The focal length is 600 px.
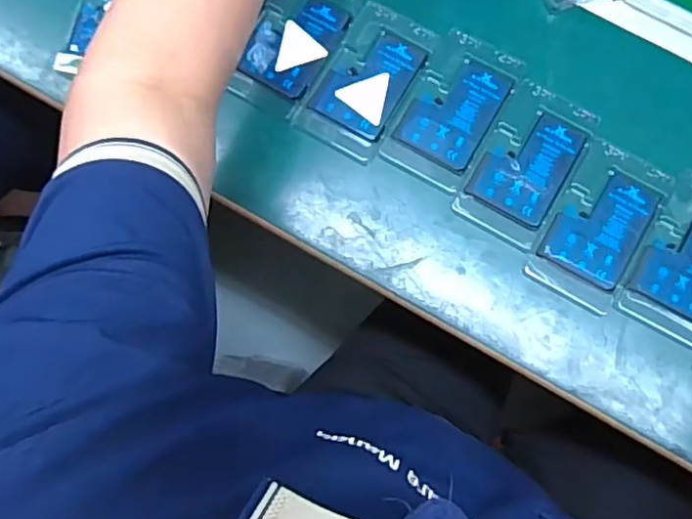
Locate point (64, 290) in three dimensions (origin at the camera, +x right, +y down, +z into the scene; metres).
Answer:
(-0.114, 0.012, 0.257)

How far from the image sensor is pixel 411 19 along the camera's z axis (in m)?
0.50

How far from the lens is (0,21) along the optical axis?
0.56m

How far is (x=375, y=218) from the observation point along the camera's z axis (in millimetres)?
488

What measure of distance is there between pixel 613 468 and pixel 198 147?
50.4cm

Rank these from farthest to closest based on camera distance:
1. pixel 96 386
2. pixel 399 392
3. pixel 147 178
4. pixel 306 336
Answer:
pixel 306 336
pixel 399 392
pixel 147 178
pixel 96 386

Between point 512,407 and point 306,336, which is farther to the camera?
point 306,336

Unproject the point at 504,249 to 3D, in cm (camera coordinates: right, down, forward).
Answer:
(12.8, -0.8, 46.9)

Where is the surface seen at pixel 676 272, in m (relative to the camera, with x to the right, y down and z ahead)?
(0.259, 0.010, 0.445)

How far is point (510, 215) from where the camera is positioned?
471 mm

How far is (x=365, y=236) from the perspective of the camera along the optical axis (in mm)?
486

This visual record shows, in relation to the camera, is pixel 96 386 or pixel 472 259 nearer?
pixel 96 386

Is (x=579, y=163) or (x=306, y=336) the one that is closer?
(x=579, y=163)

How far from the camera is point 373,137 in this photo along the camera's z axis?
1.618ft

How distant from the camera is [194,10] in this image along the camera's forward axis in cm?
37.1

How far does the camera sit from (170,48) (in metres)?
0.36

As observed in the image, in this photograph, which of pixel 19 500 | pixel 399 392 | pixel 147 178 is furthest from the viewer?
pixel 399 392

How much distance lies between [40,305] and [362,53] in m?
0.34

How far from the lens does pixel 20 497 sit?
0.19 meters

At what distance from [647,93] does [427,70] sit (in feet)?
0.60

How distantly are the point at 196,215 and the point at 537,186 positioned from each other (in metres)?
0.27

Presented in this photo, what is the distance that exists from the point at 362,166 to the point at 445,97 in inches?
3.56

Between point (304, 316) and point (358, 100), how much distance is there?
797 mm
